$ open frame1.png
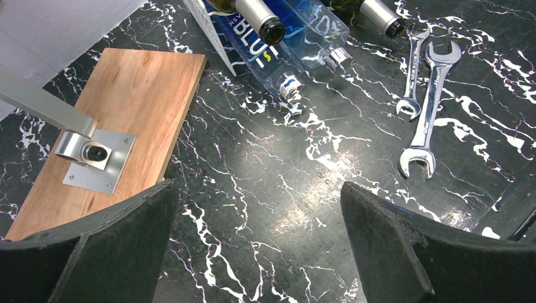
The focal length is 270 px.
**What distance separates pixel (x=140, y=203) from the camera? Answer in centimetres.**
Roughly 10.6 centimetres.

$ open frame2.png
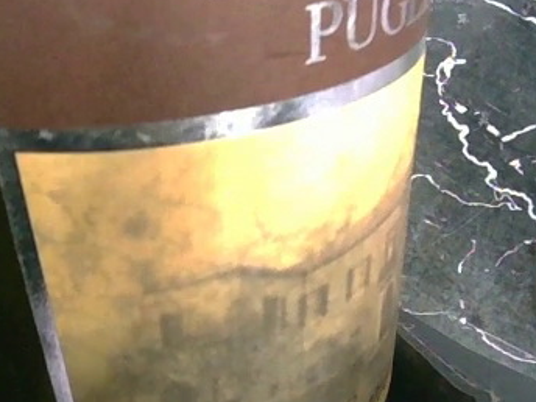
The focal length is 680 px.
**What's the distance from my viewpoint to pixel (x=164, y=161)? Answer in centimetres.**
Roughly 6.3 centimetres.

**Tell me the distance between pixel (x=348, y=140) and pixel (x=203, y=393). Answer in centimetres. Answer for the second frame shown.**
Roughly 3.3 centimetres.

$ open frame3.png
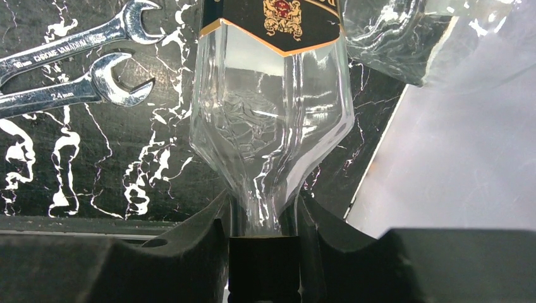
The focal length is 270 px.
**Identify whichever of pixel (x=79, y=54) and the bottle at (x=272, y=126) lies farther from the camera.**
Pixel (x=79, y=54).

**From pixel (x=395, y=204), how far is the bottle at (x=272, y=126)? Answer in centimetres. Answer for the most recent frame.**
Roughly 30.1 centimetres.

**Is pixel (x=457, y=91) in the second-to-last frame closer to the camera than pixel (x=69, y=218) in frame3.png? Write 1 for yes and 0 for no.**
1

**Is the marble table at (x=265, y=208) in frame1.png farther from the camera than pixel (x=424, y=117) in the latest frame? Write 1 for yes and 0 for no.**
1

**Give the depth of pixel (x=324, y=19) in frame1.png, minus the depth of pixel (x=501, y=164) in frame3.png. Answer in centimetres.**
15.7 centimetres.

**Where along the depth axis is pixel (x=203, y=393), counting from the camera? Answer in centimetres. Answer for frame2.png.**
Roughly 7.8 centimetres.

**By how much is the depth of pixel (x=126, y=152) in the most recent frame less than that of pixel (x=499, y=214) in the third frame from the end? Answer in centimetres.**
4.2 centimetres.

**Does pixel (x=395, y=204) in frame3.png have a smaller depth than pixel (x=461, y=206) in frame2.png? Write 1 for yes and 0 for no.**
0

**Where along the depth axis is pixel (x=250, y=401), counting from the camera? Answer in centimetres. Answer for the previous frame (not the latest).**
Roughly 8.0 centimetres.

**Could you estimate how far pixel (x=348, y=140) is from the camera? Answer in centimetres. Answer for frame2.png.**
Roughly 7.1 centimetres.

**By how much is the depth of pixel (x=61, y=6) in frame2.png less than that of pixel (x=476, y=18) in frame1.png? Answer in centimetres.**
36.3 centimetres.

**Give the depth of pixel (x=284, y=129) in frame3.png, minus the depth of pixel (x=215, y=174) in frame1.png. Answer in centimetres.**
-29.6 centimetres.

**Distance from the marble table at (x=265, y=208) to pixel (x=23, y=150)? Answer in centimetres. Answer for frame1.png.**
Roughly 46.4 centimetres.

